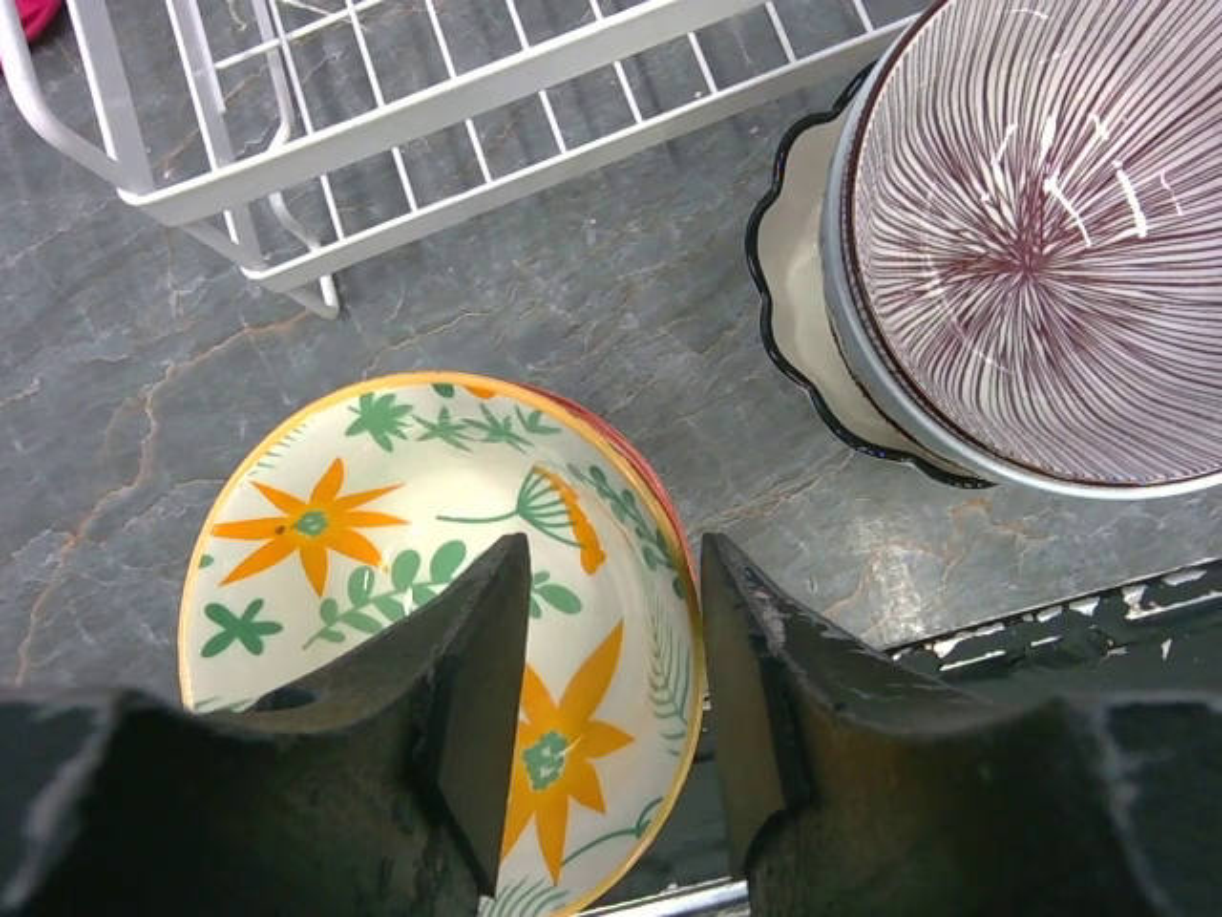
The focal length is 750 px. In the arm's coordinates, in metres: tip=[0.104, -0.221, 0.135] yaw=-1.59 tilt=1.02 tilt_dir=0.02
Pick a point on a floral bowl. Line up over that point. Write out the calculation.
Floral bowl: pixel (354, 514)
Spot straight below the gripper: (621, 554)
Error right in the image ~ -0.067 m
Error up in the image ~ 0.011 m
Image right, in the arm's axes = (cos(yaw), sin(yaw)) = (cos(-1.59), sin(-1.59)) = (-0.019, -1.000)
Image up, in the arm's axes = (-sin(yaw), cos(yaw)) = (1.000, -0.019)
Move = error right * image right + error up * image up = -0.067 * (-0.019, -1.000) + 0.011 * (1.000, -0.019) = (0.012, 0.067) m
Goal = tip + move = (0.104, -0.221) + (0.012, 0.067) = (0.116, -0.154) m
Distance to move = sqrt(0.012**2 + 0.067**2) = 0.068 m
Lined up before the move (within 0.02 m)? 0.068 >= 0.02, so no
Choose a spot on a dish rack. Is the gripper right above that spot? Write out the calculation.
Dish rack: pixel (252, 180)
Spot straight below the gripper: (621, 554)
Error right in the image ~ -0.090 m
Error up in the image ~ 0.093 m
Image right, in the arm's axes = (cos(yaw), sin(yaw)) = (cos(-1.59), sin(-1.59)) = (-0.019, -1.000)
Image up, in the arm's axes = (-sin(yaw), cos(yaw)) = (1.000, -0.019)
Move = error right * image right + error up * image up = -0.090 * (-0.019, -1.000) + 0.093 * (1.000, -0.019) = (0.095, 0.088) m
Goal = tip + move = (0.104, -0.221) + (0.095, 0.088) = (0.199, -0.133) m
Distance to move = sqrt(0.095**2 + 0.088**2) = 0.129 m
Lined up (within 0.02 m)? 0.129 >= 0.02, so no
